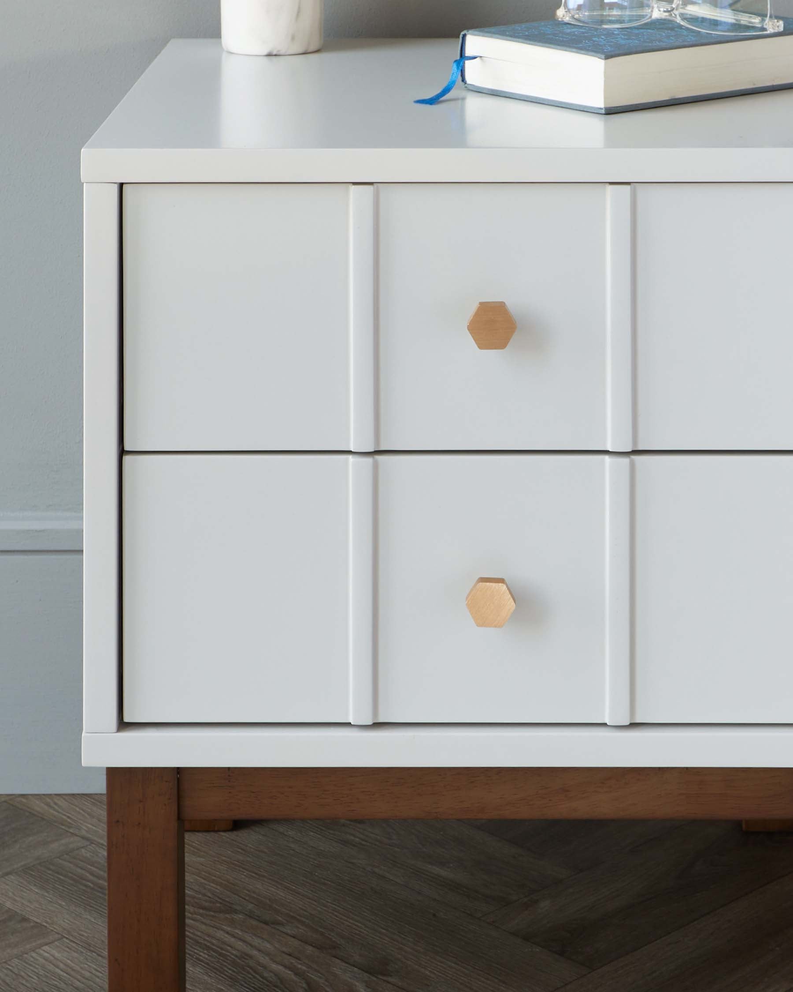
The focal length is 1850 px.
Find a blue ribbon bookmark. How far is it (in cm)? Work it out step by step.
Pixel: (450, 82)
Edge pixels: (427, 105), (471, 56)
Apparent span = √((471 − 427)² + (105 − 56)²) = 66 px
Physical span ≈ 4.2 cm
Distance = focal length × physical span / apparent span = 1850 × 4.2 / 66 = 117.7 cm
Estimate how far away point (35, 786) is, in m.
1.588
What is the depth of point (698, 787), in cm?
110.7
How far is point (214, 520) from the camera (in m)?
1.059
